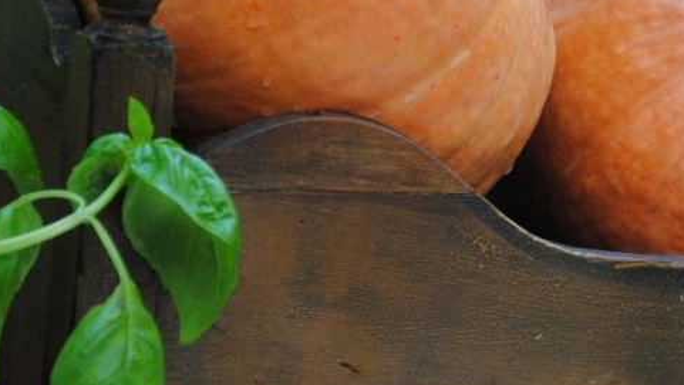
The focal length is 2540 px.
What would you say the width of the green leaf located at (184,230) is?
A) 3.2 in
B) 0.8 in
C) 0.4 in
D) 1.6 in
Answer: D)
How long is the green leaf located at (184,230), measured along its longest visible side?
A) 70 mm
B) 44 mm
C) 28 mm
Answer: A)
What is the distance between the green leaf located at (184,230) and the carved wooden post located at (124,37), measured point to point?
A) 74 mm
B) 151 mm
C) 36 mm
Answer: A)
